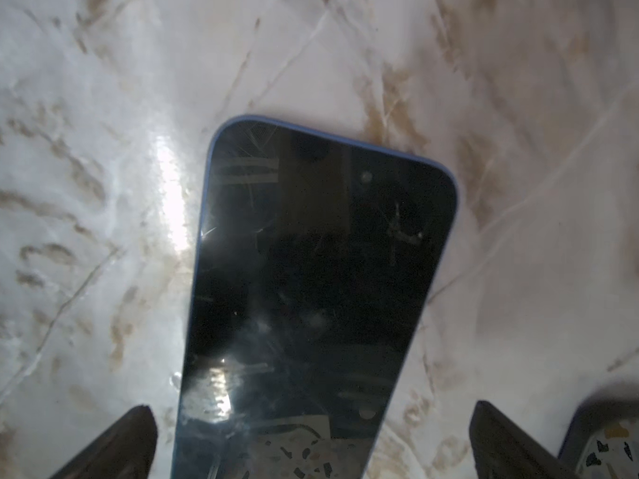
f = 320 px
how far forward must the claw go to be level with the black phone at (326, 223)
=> 0.023 m
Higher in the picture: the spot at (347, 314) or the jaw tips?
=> The spot at (347, 314)
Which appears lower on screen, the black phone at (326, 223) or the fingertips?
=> The fingertips
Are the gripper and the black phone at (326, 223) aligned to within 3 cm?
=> No
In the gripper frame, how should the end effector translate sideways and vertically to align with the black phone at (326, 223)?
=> Right by 0.004 m; up by 0.050 m
